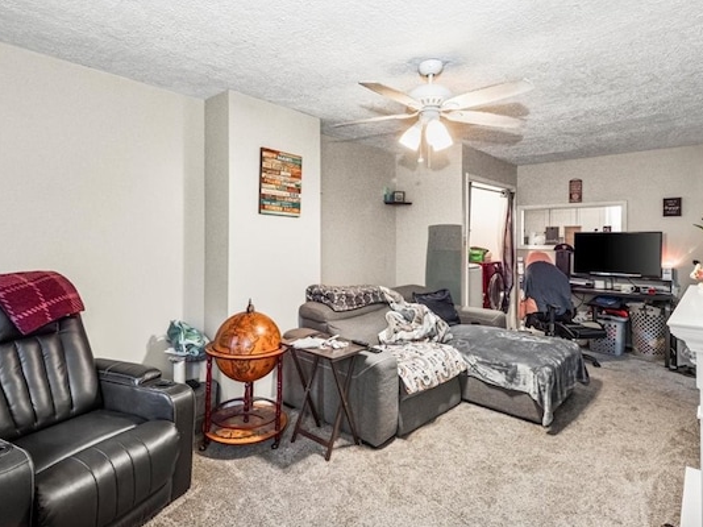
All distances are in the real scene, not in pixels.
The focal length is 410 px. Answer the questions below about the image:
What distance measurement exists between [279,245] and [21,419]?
1.95 metres

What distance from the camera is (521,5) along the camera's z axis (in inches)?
74.1

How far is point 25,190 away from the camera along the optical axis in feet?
7.84

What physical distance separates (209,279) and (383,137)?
2.35 m

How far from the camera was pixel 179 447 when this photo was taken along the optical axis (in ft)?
7.00

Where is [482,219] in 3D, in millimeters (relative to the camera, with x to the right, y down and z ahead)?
(2177, -744, 6909)

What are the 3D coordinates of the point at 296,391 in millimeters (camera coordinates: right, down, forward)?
(-439, 1021, 3362)

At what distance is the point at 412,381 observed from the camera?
289cm

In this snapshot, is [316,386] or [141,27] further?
[316,386]

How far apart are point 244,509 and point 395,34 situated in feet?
8.38

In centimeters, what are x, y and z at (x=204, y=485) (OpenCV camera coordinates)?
(-80, 121, 231)

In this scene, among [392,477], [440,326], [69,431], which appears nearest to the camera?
[69,431]

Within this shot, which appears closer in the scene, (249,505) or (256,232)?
(249,505)

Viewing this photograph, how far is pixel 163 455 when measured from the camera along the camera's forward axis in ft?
6.41

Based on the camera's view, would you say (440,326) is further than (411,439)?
Yes

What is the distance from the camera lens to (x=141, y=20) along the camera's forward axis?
2.01 metres

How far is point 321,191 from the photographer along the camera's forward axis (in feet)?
13.8

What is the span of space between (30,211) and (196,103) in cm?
142

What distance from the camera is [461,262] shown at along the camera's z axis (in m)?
4.75

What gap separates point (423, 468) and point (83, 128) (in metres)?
3.01

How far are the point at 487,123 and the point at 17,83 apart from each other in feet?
9.48

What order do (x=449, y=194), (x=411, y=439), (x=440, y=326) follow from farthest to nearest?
(x=449, y=194)
(x=440, y=326)
(x=411, y=439)

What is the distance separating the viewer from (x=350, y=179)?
14.7 feet
